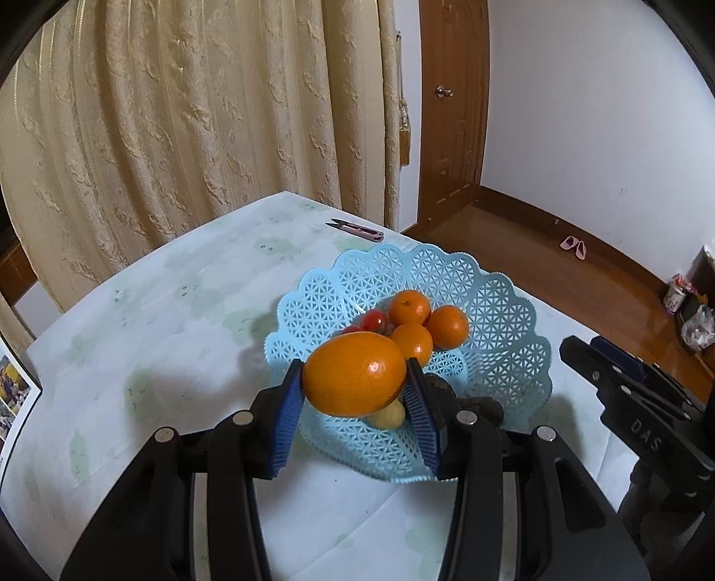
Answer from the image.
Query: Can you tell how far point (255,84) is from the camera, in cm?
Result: approx. 52.7 cm
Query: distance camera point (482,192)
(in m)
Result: approx. 2.108 m
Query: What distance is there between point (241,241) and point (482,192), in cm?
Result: approx. 229.0 cm
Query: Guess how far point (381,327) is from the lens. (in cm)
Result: approx. 23.4 cm
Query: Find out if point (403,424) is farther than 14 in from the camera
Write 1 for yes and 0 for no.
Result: 0
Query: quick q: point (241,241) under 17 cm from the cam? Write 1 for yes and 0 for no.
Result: 0
